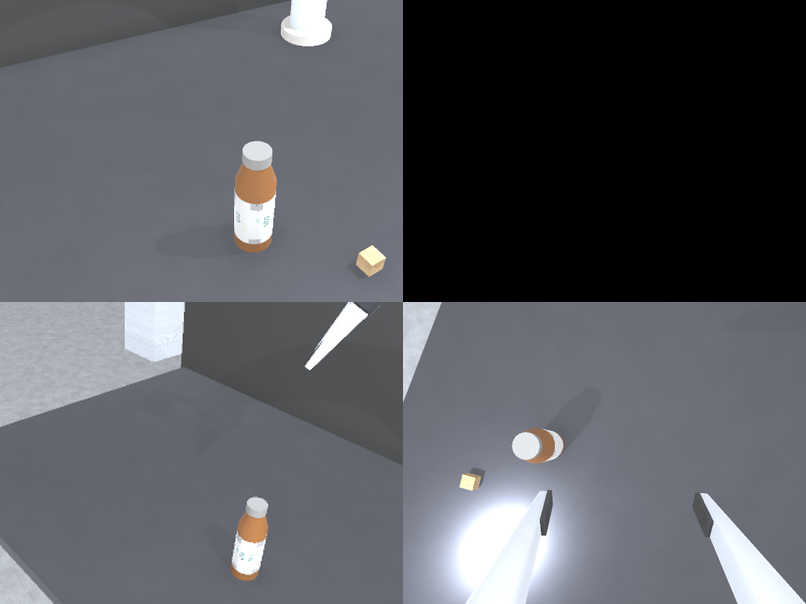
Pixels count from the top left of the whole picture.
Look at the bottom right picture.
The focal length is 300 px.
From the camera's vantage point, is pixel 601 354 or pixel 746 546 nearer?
pixel 746 546

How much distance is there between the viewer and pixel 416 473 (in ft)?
1.519

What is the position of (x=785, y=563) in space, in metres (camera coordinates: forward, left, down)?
(0.458, -0.280, 0.170)

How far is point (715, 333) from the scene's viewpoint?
448mm

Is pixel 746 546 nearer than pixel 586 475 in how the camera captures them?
Yes

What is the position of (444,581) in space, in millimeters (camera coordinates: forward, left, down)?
(468, 252, 203)

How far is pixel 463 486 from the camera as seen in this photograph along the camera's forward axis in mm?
442

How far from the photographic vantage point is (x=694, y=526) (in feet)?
1.503

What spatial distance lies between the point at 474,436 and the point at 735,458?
0.403m

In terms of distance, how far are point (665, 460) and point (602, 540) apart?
0.158 metres

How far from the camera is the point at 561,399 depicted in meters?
0.455

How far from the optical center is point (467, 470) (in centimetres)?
46.1

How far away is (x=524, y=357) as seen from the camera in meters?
0.454

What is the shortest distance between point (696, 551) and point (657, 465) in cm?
14.7

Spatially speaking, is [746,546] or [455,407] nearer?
[746,546]

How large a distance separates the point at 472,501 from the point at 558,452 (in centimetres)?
16.9

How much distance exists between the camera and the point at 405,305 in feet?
3.946
